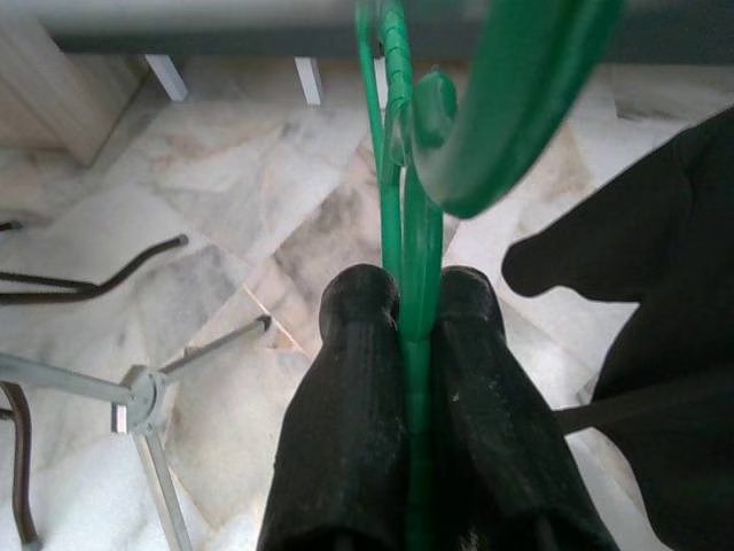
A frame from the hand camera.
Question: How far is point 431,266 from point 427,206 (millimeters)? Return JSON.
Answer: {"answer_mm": 10}

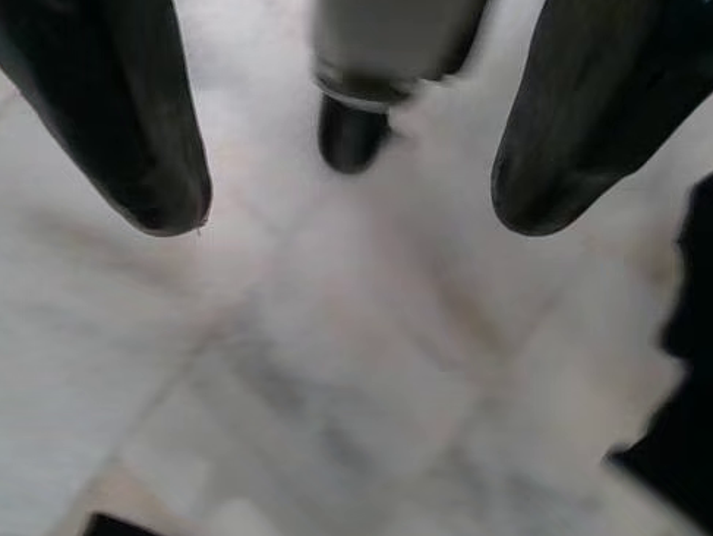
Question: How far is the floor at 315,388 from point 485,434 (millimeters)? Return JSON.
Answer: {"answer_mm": 183}

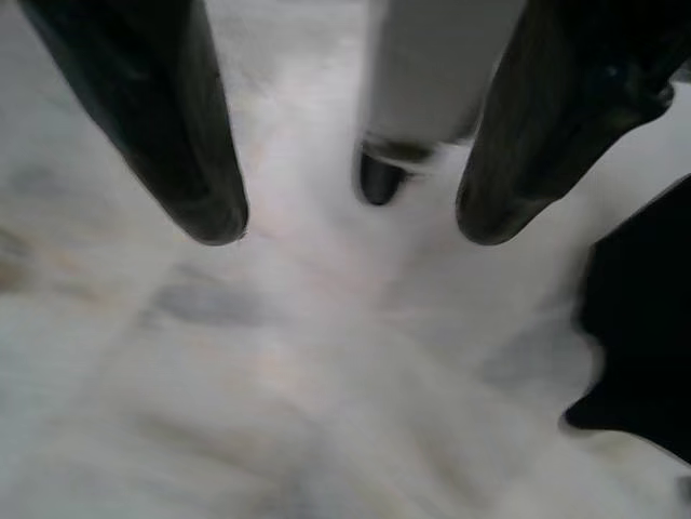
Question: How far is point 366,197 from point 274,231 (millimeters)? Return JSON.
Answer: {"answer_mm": 136}

